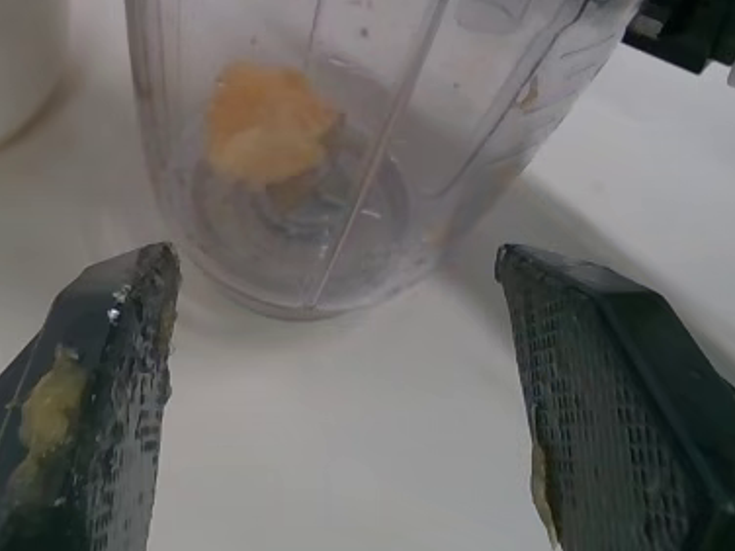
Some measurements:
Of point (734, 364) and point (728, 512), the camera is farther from point (734, 364).
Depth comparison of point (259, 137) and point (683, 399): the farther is point (259, 137).
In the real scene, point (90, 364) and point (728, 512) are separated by 2.1 inches, point to point.
